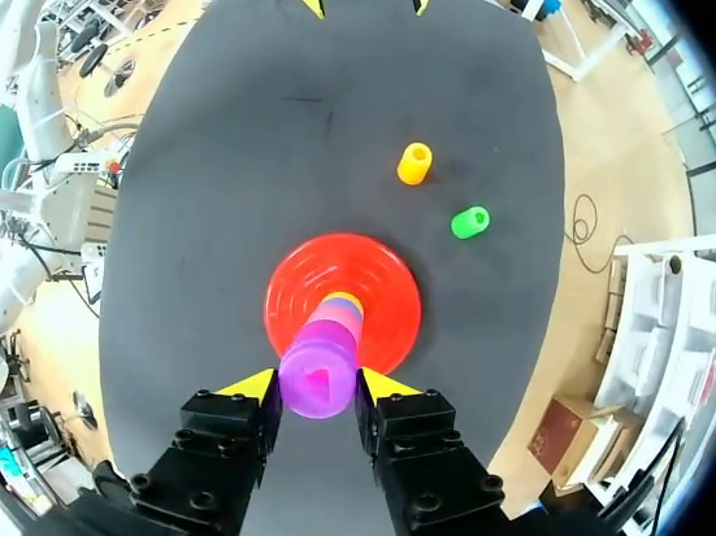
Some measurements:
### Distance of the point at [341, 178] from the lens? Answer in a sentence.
Looking through the camera, the point at [341, 178] is about 30 centimetres away.

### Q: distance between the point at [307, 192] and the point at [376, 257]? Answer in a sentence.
The distance separating the point at [307, 192] and the point at [376, 257] is roughly 11 centimetres.

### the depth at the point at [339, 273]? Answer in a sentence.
By my estimate, the point at [339, 273] is 28 centimetres from the camera.

